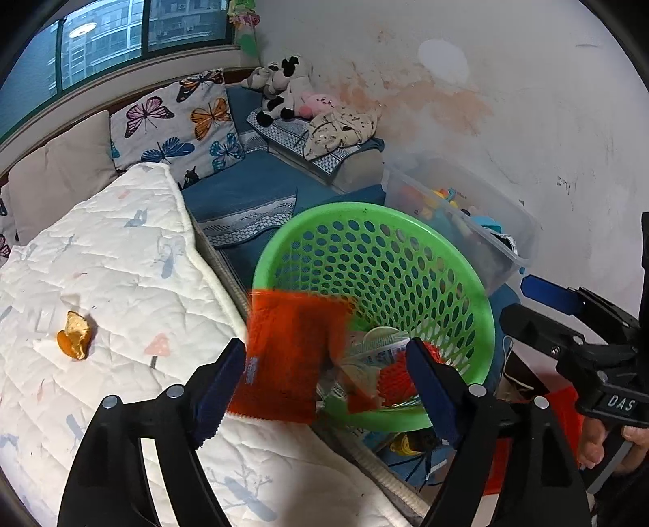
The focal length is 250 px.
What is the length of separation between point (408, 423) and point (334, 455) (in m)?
0.062

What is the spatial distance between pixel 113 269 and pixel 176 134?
84.3 cm

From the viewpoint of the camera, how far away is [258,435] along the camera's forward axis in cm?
14.3

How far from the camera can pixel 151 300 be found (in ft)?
0.651

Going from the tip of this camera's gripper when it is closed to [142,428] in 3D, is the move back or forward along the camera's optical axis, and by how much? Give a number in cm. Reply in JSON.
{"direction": "back", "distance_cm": 7.7}

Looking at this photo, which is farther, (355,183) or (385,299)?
(355,183)

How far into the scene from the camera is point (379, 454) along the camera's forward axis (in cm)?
38.5

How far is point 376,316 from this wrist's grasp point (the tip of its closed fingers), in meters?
0.329

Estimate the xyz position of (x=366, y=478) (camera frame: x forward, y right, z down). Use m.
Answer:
(0.130, 0.030, 0.141)

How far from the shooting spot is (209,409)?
0.072 meters

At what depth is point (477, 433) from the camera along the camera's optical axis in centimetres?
5.1

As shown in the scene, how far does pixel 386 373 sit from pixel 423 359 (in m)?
0.167

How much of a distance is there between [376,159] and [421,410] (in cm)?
90.0

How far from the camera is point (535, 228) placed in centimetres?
52.3

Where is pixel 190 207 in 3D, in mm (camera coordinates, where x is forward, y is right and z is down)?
(788, -482, -247)

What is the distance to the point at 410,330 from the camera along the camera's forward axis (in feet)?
1.260

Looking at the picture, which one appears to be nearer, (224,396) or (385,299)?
(224,396)

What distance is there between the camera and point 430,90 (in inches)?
23.68

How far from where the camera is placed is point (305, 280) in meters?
0.356

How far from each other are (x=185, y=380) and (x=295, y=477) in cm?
10.8

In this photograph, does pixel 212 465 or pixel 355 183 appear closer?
pixel 212 465

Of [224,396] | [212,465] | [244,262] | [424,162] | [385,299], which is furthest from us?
[424,162]

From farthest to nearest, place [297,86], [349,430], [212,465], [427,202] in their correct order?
[297,86] > [427,202] > [349,430] > [212,465]

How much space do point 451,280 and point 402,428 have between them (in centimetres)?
21.2

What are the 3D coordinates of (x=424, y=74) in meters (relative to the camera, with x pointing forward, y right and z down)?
(0.578, 0.338, -0.672)

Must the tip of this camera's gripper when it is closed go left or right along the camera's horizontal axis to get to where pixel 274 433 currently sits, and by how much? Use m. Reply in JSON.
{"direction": "left", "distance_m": 0.034}

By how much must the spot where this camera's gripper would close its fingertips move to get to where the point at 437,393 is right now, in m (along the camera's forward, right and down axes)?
(-0.053, 0.042, 0.008)
